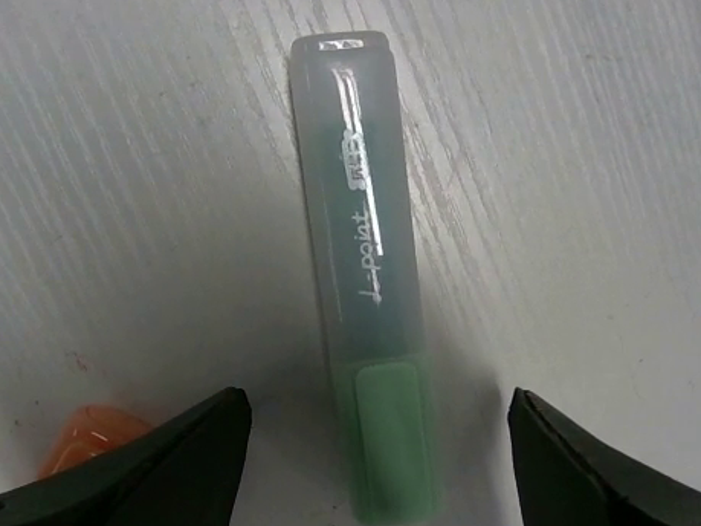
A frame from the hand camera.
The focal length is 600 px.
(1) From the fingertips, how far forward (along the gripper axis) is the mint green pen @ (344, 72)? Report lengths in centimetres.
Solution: 4.6 centimetres
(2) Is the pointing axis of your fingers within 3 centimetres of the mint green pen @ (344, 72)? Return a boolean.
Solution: false
